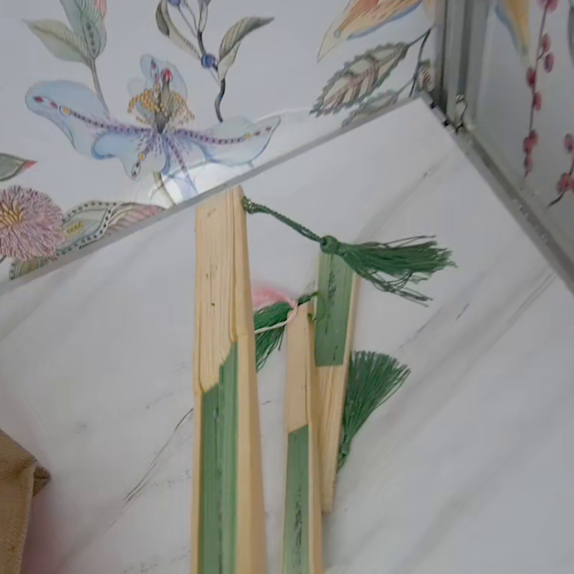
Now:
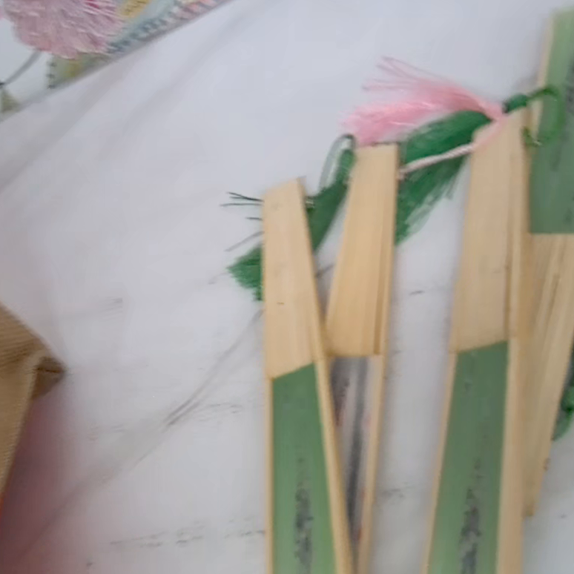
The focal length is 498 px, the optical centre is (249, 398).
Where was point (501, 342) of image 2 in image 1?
[305, 425]
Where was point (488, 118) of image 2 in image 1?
[291, 307]
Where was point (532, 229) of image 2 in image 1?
[317, 364]
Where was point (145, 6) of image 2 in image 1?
[82, 228]
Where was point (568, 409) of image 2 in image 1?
[342, 455]
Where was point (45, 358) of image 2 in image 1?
[37, 469]
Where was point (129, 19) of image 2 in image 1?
[71, 235]
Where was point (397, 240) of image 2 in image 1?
[253, 374]
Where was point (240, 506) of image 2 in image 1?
[177, 541]
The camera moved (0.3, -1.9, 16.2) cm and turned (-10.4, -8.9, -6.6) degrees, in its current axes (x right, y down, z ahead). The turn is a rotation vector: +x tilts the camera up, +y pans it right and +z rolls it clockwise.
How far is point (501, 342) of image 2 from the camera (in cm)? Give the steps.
Same point in image 1: (305, 425)
Lens distortion: small
Without the rotation = (305, 425) rotated by (10.4, 8.9, 6.6) degrees = (388, 345)
Shift in x = 388 − 501 = -113 px
Pixels from centre = 388 − 249 = 139 px
Depth = (focal length × move right − pixels from centre × move ahead) ÷ shift = (498 × 0.3 − 139 × 16.2) ÷ (-113) = (149.4 − 2251.8) ÷ (-113) = -2102.4 ÷ (-113) = 18.6 cm
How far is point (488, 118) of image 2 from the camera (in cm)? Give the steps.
Same point in image 1: (291, 307)
Lens distortion: small, but non-square pixels can throw off triangulation
Depth by eye ≈ 23.7 cm
